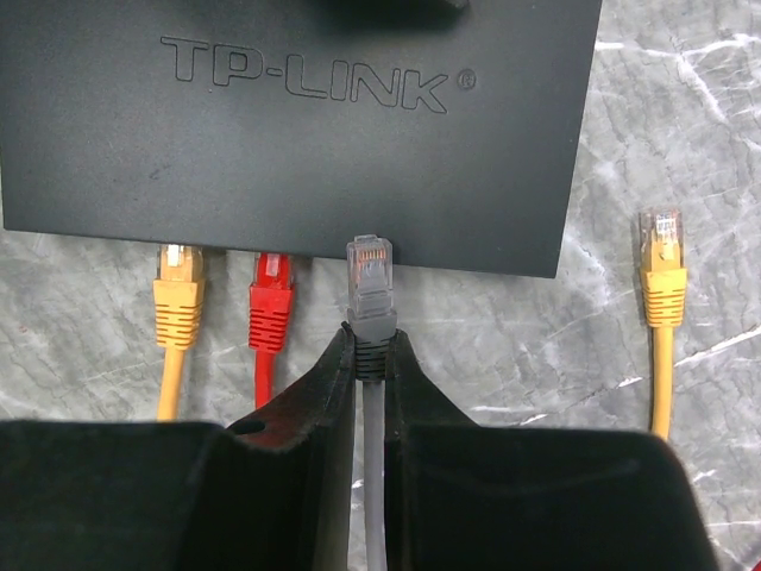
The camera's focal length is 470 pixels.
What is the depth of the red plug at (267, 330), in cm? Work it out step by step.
Physical span ≈ 1.1 cm
Endpoints: (250, 330), (286, 331)
Apparent span = √((286 − 250)² + (331 − 330)²) = 36 px
Distance from the camera = focal length × physical span / apparent span = 470 × 1.1 / 36 = 14.4 cm
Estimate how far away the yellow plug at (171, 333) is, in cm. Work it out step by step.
Physical span ≈ 1.2 cm
Endpoints: (157, 333), (197, 333)
Apparent span = 197 − 157 = 40 px
Distance from the camera = focal length × physical span / apparent span = 470 × 1.2 / 40 = 14.1 cm
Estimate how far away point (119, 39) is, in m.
0.120
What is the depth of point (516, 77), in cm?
13.1
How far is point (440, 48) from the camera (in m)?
0.128
